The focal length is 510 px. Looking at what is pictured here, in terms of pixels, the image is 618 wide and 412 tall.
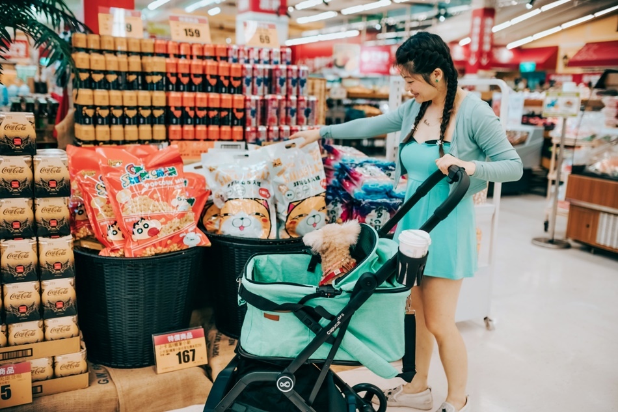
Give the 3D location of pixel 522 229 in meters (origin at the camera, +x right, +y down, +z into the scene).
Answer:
(2.55, 0.28, 6.11)

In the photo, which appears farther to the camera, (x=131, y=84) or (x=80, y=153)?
(x=131, y=84)

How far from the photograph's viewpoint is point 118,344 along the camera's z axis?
2264 millimetres

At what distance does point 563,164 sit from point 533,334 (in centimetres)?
407

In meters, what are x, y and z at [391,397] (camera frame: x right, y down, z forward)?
(0.38, 0.88, 2.36)

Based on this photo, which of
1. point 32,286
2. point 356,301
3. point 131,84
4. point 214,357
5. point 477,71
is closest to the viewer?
point 356,301

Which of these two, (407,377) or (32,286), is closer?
(407,377)

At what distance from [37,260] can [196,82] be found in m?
2.00

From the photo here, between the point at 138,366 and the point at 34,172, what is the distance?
37.7 inches

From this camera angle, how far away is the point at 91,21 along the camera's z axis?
502 cm

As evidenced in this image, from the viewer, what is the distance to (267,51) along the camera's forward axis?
4074 millimetres

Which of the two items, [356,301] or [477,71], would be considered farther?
[477,71]

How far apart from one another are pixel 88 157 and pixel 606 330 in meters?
3.37

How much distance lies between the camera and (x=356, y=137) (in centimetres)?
249

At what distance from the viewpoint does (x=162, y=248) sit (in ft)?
7.31

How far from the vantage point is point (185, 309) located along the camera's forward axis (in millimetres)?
2398

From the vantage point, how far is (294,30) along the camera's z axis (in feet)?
77.2

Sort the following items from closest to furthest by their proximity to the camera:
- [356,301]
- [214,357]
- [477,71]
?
[356,301] → [214,357] → [477,71]

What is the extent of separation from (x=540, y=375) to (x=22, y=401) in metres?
2.51

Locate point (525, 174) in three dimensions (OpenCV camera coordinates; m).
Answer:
(3.65, -0.54, 8.64)

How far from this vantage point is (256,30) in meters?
4.14

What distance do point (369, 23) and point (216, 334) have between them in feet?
64.2

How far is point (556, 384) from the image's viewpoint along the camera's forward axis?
8.87 ft
